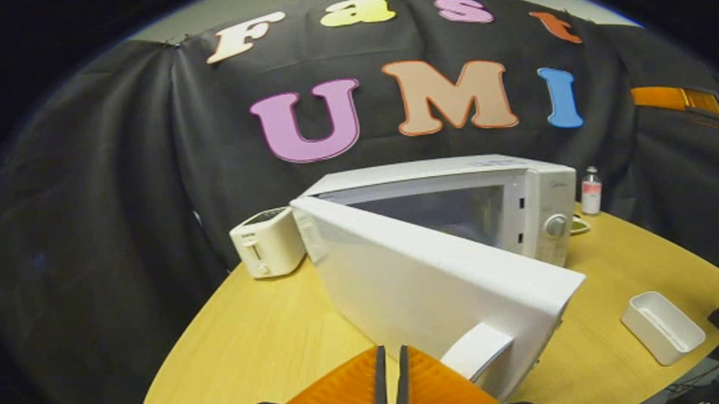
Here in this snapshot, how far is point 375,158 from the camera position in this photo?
782 millimetres

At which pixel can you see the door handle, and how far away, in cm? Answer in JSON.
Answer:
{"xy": [477, 351], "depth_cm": 11.4}

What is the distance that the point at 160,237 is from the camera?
0.665m

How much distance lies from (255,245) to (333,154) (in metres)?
0.363

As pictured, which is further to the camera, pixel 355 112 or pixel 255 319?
pixel 355 112

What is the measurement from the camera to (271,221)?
0.614m

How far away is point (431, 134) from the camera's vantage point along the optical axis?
75.2cm

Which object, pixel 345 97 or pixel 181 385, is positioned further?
pixel 345 97

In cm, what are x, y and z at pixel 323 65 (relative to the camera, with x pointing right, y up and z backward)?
(-11.5, 45.4, -70.5)

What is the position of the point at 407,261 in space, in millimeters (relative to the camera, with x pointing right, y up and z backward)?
(31, -44, -174)

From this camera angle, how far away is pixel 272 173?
80.7 centimetres

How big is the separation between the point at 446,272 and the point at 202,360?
470 millimetres

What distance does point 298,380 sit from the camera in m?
0.284

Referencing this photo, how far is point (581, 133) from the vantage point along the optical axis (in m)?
0.667

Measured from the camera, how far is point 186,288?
2.358 ft

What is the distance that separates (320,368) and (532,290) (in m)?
0.317

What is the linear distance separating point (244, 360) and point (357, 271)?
0.285 metres

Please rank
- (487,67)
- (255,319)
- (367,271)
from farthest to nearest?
(487,67) → (255,319) → (367,271)

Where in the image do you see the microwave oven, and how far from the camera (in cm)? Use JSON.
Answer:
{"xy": [497, 202], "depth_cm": 39.7}
